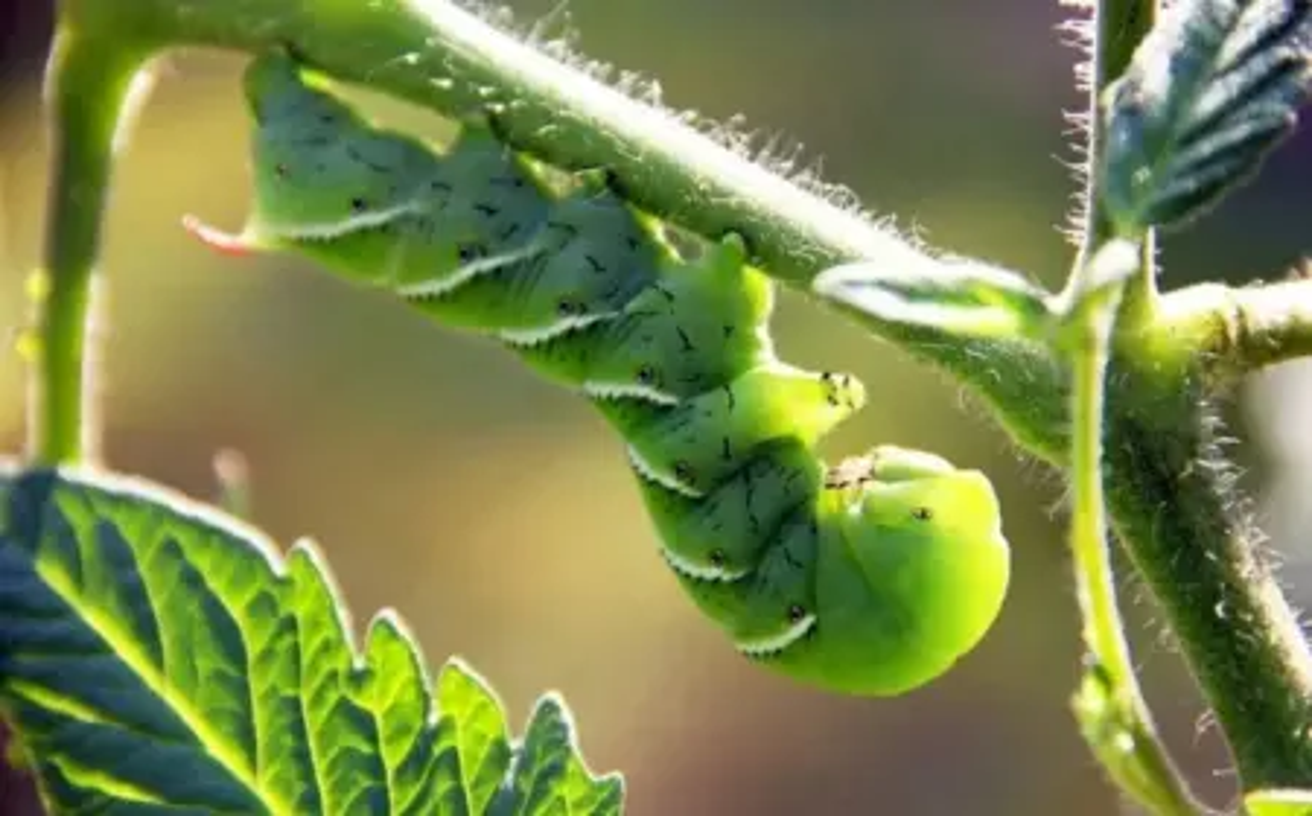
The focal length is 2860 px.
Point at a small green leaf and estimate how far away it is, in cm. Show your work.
Pixel: (940, 298)
Opposite edges: (814, 281), (1048, 310)
Size in the image = √((1048 − 814)² + (310 − 281)²) = 236 px
Physical size ≈ 1.6 cm
Depth = focal length × physical size / size in the image = 2860 × 1.6 / 236 = 19.4 cm
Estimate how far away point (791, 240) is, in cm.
22.7
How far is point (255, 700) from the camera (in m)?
0.214
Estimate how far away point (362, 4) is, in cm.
24.0
